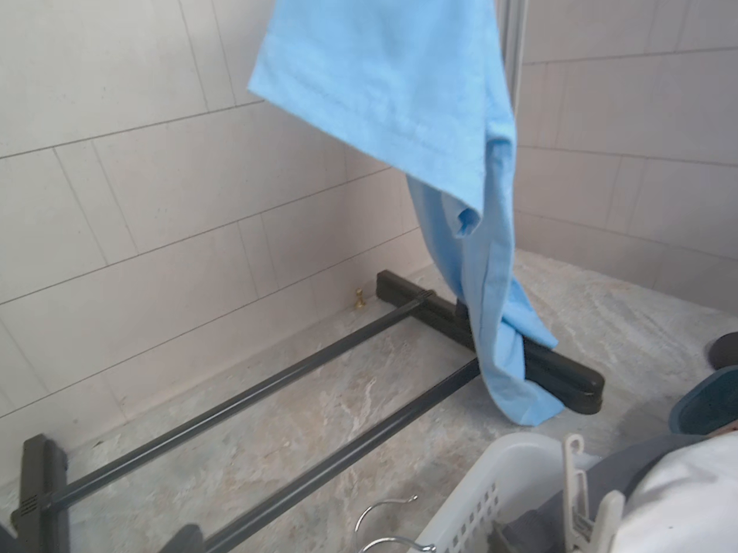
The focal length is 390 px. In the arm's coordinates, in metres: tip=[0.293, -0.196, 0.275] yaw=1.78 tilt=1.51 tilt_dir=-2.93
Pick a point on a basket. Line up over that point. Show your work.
Basket: at (463, 522)
Going straight down, the gripper lands: below the picture
Gap right in the picture ≈ 0.057 m
Gap up in the picture ≈ 0.102 m
Picture right, in the arm's axes = (cos(yaw), sin(yaw)) = (cos(1.78), sin(1.78)) = (-0.208, 0.978)
Picture up, in the arm's axes = (-sin(yaw), cos(yaw)) = (-0.978, -0.208)
Move = gap right × picture right + gap up × picture up = 0.057 × (-0.208, 0.978) + 0.102 × (-0.978, -0.208) = (-0.112, 0.035) m
Target = tip + move = (0.293, -0.196) + (-0.112, 0.035) = (0.181, -0.161) m
Distance to move = √((-0.112)² + 0.035²) = 0.117 m
Lined up before the move (within 0.02 m)? 0.117 ≥ 0.02, so no
